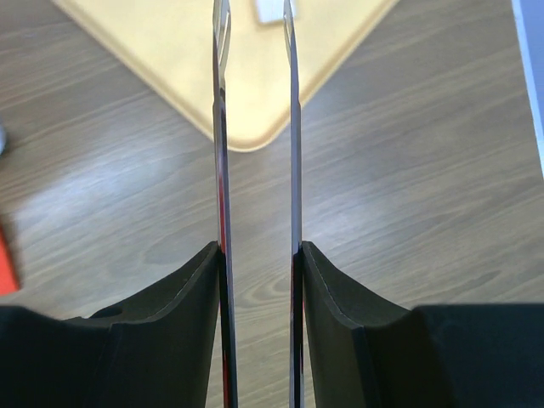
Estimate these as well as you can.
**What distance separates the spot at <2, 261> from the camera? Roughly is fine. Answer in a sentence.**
The spot at <2, 261> sits about 0.27 meters away.

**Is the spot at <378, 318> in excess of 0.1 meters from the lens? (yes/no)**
No

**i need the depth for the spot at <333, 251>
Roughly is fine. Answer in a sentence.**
The camera is 0.30 meters from the spot at <333, 251>.

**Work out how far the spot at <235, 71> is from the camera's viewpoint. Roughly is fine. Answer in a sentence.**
I'd estimate 0.27 meters.

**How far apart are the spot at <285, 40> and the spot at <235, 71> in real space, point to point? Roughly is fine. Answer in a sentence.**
I'd say 0.05 meters.

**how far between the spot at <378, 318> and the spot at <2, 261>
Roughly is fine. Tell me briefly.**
About 0.31 meters.

